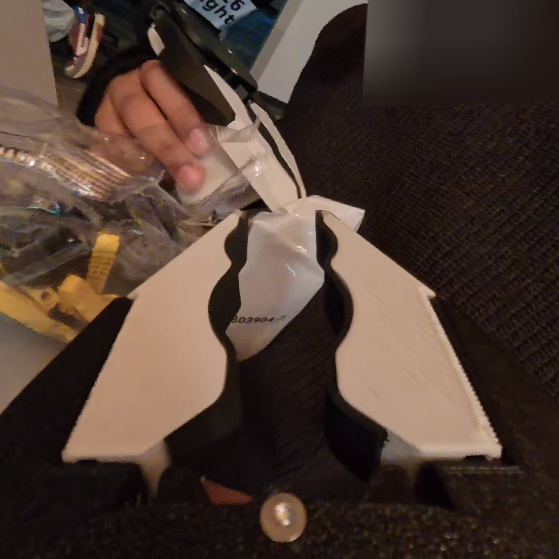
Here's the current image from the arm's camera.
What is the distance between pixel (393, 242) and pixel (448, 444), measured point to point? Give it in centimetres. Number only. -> 18.5
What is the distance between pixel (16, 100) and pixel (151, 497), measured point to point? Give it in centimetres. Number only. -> 13.5
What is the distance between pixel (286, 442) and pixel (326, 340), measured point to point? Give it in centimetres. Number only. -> 6.1
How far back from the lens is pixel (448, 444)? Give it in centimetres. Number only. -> 6.6
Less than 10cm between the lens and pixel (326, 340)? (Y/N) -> N
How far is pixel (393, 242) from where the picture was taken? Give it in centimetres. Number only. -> 23.9
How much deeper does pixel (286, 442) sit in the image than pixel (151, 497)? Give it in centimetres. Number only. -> 16.9
